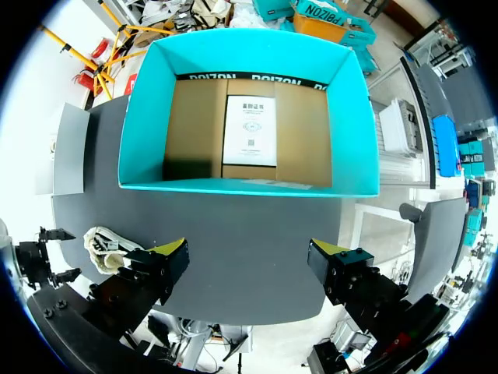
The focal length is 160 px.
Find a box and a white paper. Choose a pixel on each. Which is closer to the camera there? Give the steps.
Box: at (327, 69), depth ≈ 26.3 cm
White paper: at (250, 144), depth ≈ 34.5 cm
Depths: 26.3 < 34.5
Closer: box
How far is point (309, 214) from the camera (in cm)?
35.0
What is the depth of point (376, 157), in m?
0.195
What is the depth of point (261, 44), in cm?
22.7
